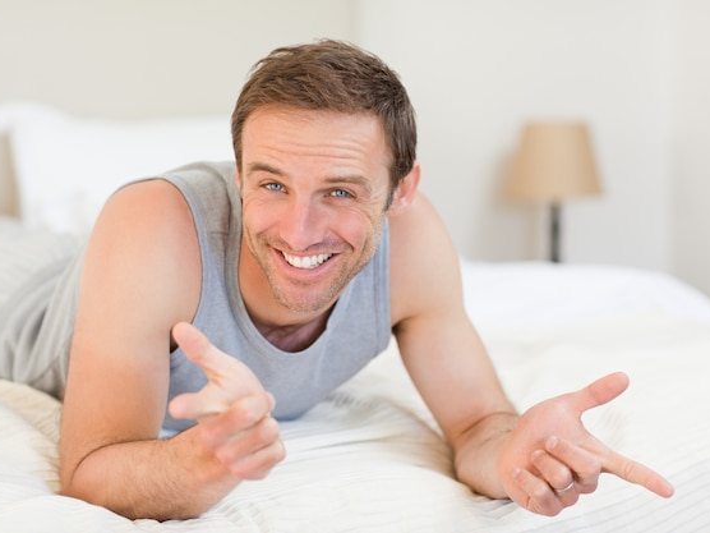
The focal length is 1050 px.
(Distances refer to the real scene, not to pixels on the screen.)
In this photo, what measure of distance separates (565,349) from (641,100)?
84.6 inches

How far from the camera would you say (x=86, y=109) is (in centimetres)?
310

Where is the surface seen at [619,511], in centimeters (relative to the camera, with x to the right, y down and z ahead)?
(28, 26, 112)

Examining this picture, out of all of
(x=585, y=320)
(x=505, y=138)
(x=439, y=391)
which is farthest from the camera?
(x=505, y=138)

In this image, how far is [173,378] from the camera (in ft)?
4.28

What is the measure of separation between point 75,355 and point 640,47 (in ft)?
9.70

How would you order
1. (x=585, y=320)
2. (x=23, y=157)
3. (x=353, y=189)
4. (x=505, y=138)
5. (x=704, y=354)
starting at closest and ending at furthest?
(x=353, y=189) < (x=704, y=354) < (x=585, y=320) < (x=23, y=157) < (x=505, y=138)

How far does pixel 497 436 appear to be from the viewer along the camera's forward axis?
1.29 metres

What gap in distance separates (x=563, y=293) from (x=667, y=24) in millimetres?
1771

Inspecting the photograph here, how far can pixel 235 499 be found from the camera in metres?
1.10

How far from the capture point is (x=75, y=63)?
3.08m

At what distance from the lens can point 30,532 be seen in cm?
92

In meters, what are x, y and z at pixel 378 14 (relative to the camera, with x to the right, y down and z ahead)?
(0.07, -0.76, 3.20)

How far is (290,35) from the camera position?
3175 mm

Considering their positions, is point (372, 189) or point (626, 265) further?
point (626, 265)

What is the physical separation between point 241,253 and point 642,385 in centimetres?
63

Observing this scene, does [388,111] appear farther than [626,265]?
No

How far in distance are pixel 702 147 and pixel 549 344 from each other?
6.45ft

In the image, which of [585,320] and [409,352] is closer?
[409,352]

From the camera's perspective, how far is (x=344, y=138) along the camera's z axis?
3.75 ft

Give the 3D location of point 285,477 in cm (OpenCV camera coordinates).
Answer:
(-8, 23, 117)

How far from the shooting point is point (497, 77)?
3.57m

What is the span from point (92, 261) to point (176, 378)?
0.18 m
